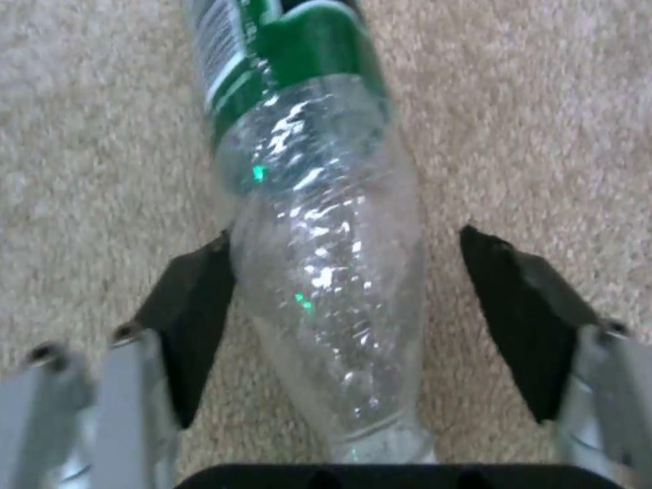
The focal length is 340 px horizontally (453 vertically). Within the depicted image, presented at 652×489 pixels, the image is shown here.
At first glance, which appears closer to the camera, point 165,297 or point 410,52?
point 165,297

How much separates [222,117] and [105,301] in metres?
0.069

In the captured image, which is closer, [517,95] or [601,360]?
[601,360]

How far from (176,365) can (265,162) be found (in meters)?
0.047

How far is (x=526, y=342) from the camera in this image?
9.2 cm

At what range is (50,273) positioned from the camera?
124 mm

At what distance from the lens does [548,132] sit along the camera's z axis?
0.450 ft

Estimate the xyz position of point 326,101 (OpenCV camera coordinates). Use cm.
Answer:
(0.0, -3.1, 9.7)

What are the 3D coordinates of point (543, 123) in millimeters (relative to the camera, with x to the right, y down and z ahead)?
(90, -38, 138)

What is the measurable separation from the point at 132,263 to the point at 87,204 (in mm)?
26

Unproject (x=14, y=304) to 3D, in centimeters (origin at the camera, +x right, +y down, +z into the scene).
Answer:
(-11.3, 1.6, 12.2)

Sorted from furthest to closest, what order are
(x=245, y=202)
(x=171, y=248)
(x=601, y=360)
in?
(x=171, y=248)
(x=245, y=202)
(x=601, y=360)

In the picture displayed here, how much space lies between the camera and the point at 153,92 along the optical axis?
14.0 cm

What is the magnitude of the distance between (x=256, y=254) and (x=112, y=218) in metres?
0.068

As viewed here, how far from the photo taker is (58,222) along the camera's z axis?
12.8 cm

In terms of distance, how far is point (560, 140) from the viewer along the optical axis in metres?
0.137

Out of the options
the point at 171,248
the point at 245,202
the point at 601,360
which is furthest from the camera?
the point at 171,248

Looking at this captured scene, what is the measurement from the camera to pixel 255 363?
126mm

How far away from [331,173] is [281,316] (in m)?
0.034

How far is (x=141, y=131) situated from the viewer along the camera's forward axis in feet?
0.447

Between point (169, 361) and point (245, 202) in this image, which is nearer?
point (169, 361)

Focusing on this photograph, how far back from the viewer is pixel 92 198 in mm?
130

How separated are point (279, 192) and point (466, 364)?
80mm
